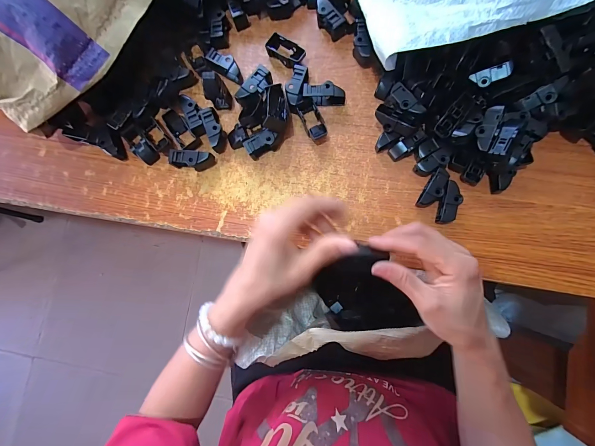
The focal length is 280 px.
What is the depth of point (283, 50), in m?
0.34
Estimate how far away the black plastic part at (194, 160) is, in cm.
33.9
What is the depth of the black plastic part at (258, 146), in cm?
33.4
